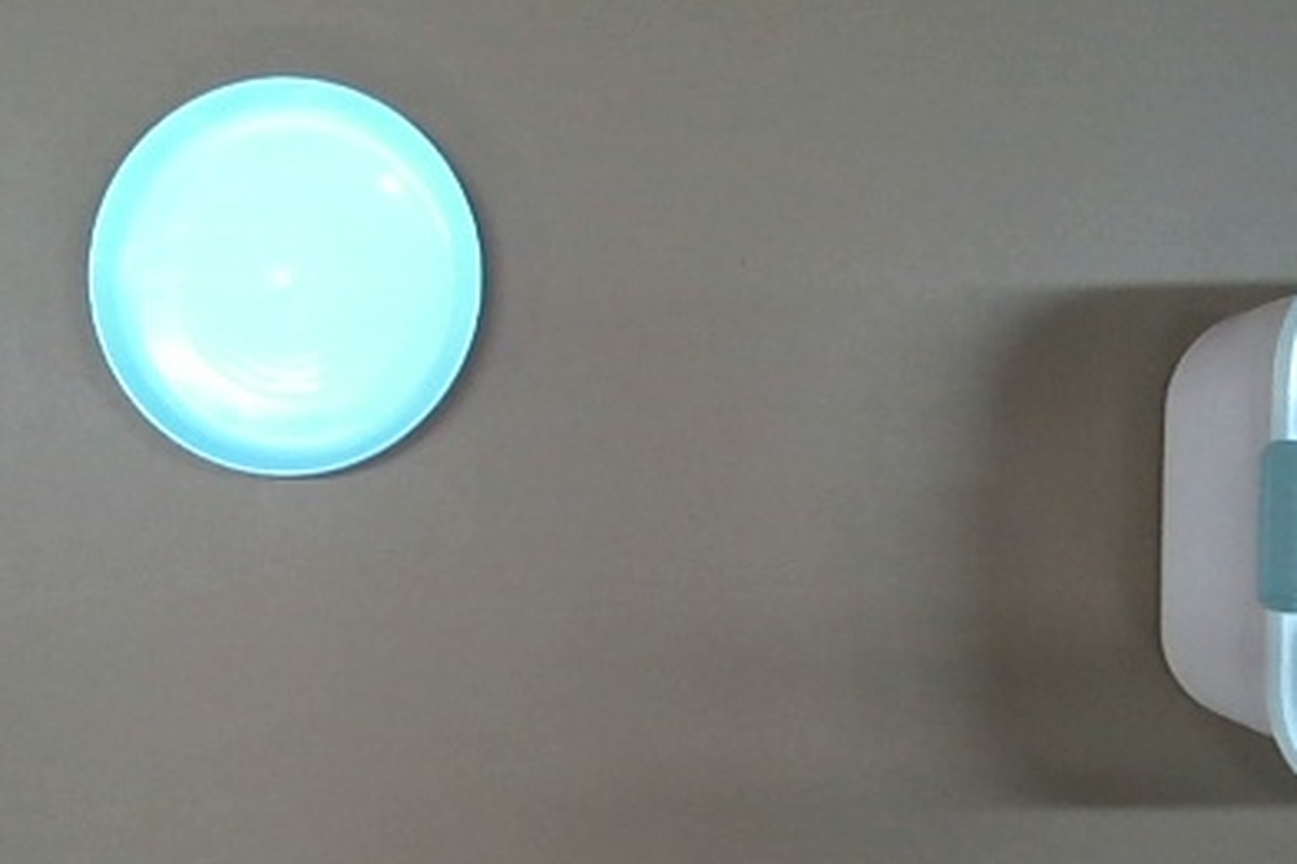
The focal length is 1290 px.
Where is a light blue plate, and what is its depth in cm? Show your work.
Position in the image: (282, 263)
Opposite edges: (286, 77), (286, 475)
Size in the image = 475 - 77 = 398 px
Actual size ≈ 18.6 cm
Distance = focal length * actual size / size in the image = 1290 * 18.6 / 398 = 60.3 cm
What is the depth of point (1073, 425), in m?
0.627
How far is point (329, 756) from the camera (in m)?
0.636
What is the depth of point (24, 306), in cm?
62.1
